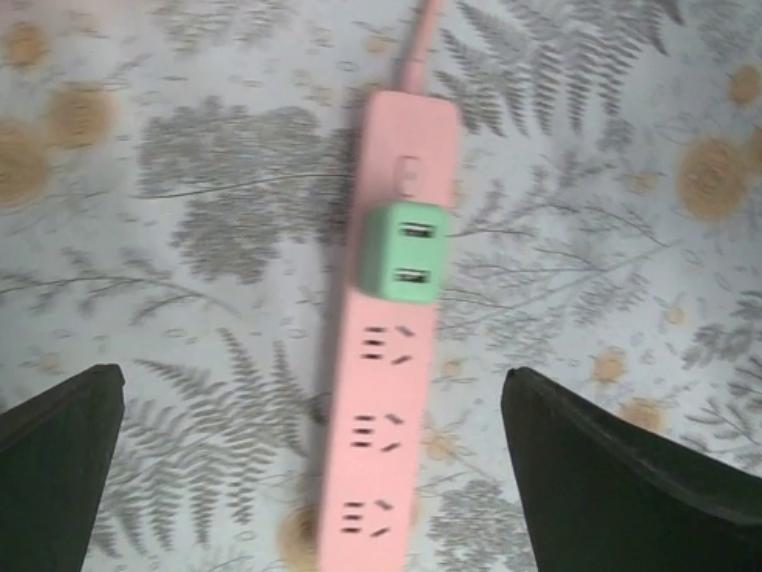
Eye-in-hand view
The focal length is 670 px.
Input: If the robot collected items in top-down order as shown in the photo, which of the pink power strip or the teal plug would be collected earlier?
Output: The pink power strip
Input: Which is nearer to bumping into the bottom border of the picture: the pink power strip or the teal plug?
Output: The teal plug
